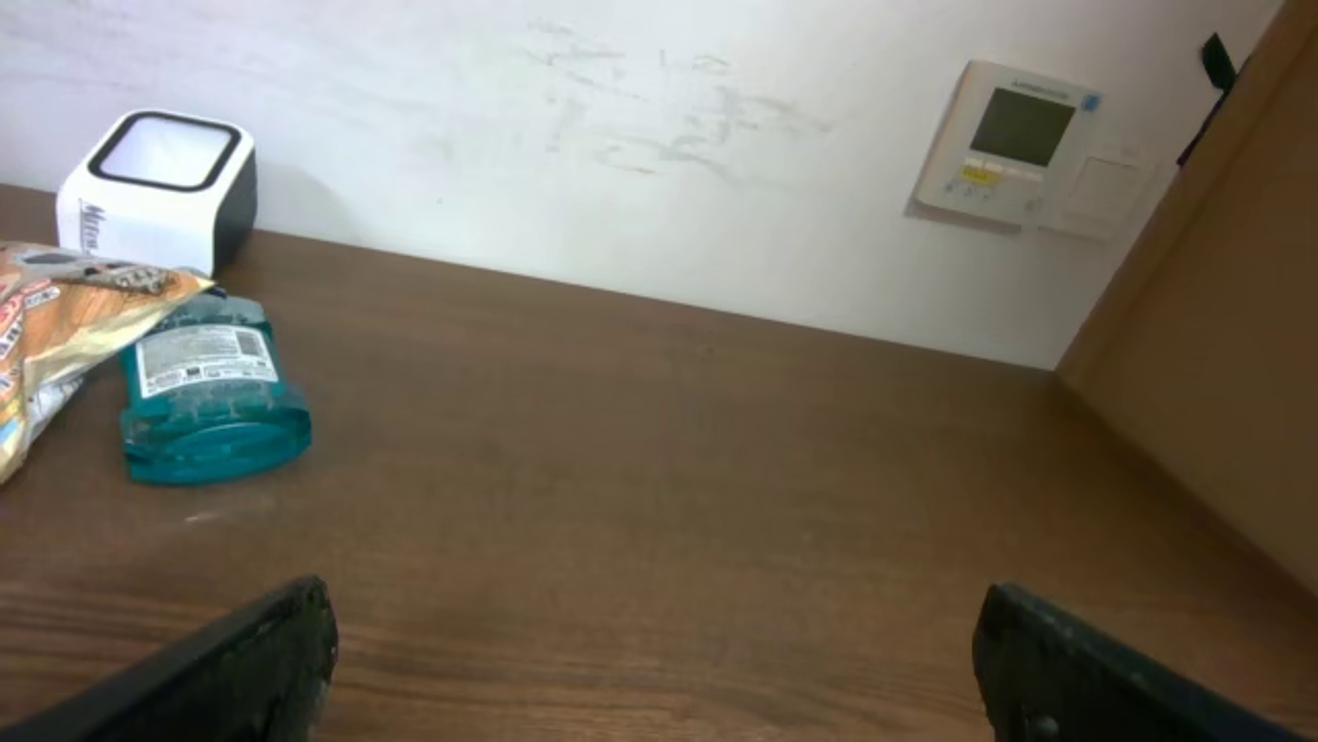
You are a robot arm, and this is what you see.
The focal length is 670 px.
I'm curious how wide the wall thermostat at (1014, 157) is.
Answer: Looks like 12.7 centimeters.
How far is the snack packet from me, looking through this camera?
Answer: About 31.4 centimeters.
